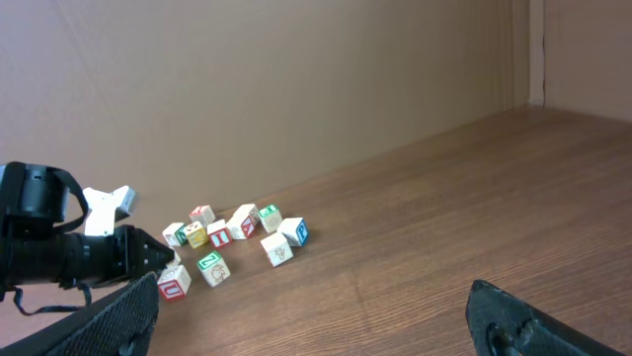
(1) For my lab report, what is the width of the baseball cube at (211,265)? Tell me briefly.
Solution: The baseball cube at (211,265) is approximately 0.032 m in width.
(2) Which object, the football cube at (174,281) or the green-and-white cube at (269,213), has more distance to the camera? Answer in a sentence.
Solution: Given the football cube at (174,281) and the green-and-white cube at (269,213), the farther one from the lens is the green-and-white cube.
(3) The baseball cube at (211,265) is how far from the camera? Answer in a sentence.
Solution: The distance from the camera to the baseball cube at (211,265) is 0.428 m.
